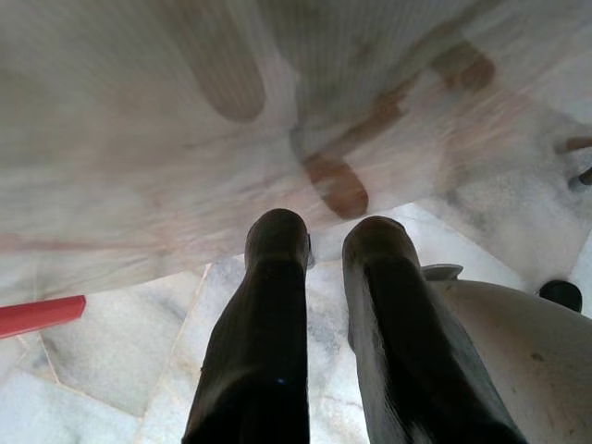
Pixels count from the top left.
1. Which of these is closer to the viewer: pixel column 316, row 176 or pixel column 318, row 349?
Looks like pixel column 316, row 176.
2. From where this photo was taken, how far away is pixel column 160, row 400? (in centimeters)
Roughly 66.8 centimetres.
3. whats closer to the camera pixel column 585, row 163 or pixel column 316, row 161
That's pixel column 316, row 161.
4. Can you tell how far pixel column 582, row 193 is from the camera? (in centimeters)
Somewhere near 62.5 centimetres.
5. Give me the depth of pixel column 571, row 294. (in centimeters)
Close to 60.7 centimetres.
